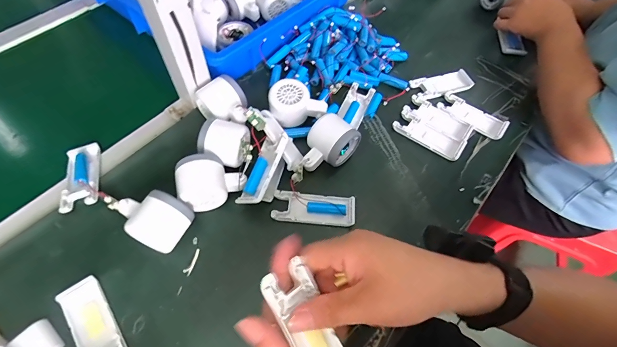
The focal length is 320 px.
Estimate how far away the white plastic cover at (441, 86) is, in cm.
53.6
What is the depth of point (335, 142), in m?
0.419
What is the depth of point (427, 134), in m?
0.474
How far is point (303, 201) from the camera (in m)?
0.401
